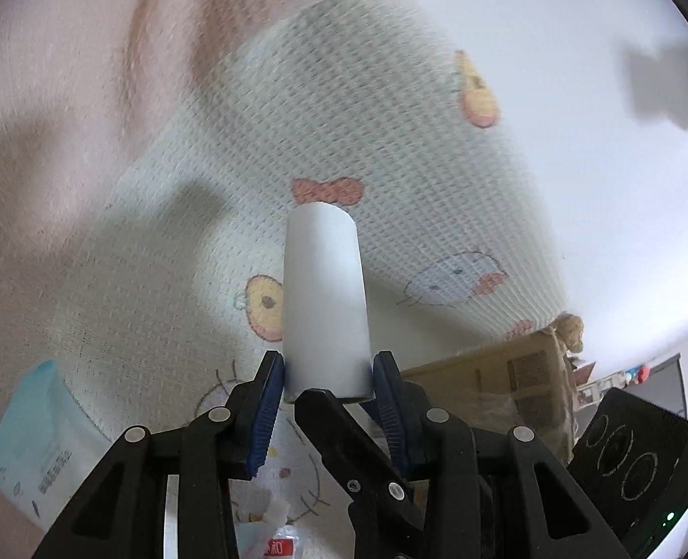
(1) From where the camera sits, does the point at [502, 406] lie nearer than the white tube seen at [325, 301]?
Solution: no
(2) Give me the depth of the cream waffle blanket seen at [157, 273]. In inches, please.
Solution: approximately 7.3 in
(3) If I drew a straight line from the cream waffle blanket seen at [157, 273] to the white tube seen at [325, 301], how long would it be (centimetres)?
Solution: approximately 14.4 cm
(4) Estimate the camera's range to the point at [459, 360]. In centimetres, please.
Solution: approximately 24.1 cm
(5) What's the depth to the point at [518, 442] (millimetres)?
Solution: approximately 62 mm
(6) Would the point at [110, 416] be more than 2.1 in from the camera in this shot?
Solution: yes
